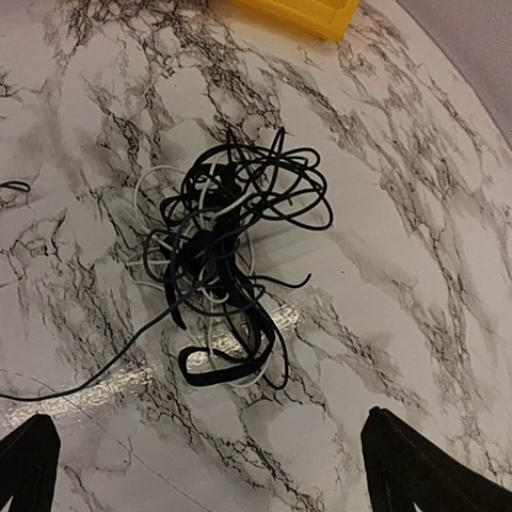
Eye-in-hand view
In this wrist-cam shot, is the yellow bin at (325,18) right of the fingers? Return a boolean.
true
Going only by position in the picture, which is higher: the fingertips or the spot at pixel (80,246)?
The spot at pixel (80,246) is higher in the picture.
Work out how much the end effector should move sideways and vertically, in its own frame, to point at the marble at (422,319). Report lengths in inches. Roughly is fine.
Shift 6 in to the right and 2 in down.
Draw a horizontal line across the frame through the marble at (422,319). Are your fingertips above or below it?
In the frame, the fingertips are below the marble at (422,319).
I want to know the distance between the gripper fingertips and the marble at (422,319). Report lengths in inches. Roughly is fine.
8 in away.
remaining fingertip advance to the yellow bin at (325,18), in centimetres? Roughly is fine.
27 cm or so.
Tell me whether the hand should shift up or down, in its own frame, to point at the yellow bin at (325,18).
The gripper should go up.
